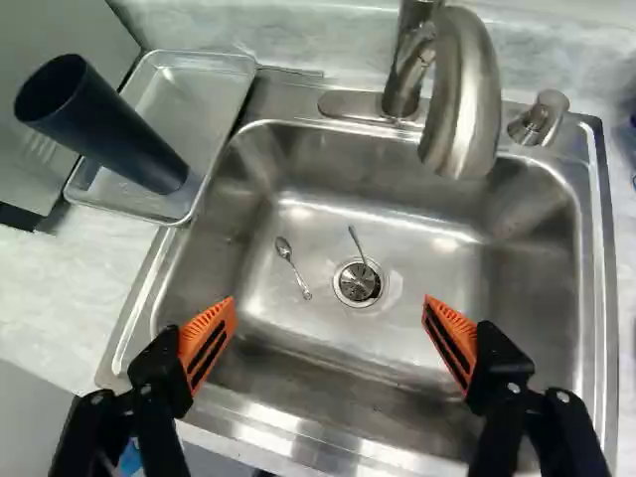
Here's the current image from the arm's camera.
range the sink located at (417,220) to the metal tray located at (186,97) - 51.8 cm
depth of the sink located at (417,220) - 53.3 cm
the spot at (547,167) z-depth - 34.2 cm
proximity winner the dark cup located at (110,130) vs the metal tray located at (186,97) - The dark cup
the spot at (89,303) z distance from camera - 33.9 cm
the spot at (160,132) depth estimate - 41.4 cm
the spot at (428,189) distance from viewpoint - 45.8 cm
